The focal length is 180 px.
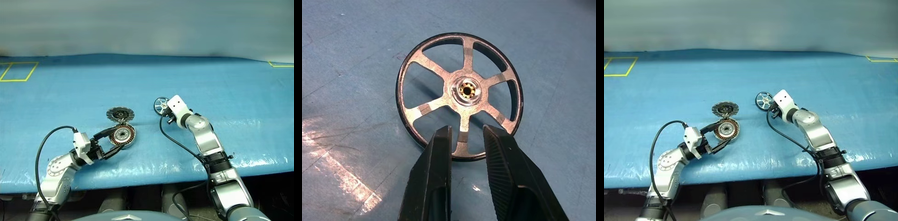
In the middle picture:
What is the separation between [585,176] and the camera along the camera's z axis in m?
0.17

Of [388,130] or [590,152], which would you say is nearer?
[388,130]

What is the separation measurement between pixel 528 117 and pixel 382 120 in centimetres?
14.0

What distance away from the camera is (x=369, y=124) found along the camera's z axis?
133 mm

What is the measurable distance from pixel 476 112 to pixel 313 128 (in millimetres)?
110

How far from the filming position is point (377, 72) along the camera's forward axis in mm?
155

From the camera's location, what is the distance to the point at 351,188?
113 millimetres

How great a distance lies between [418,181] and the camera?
2.52 inches

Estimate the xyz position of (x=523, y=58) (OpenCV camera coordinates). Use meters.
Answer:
(0.102, -0.069, 0.236)

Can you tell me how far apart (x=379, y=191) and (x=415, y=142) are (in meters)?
0.04

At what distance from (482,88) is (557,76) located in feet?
0.58

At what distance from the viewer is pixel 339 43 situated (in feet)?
0.51

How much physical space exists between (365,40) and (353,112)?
0.07 m

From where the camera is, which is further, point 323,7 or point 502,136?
point 323,7

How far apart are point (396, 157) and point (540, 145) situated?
0.13 meters

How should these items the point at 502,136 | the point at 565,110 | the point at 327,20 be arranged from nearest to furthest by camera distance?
the point at 502,136
the point at 327,20
the point at 565,110

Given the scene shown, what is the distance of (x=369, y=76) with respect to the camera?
15.1 centimetres

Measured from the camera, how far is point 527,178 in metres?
0.06

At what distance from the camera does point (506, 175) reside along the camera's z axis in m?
0.07

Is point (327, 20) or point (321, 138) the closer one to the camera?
point (321, 138)

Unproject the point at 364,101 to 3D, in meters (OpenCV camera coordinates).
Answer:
(-0.064, -0.008, 0.140)

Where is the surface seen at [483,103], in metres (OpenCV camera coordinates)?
(0.024, -0.005, 0.117)

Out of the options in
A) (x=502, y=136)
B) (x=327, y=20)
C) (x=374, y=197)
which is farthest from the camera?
(x=327, y=20)
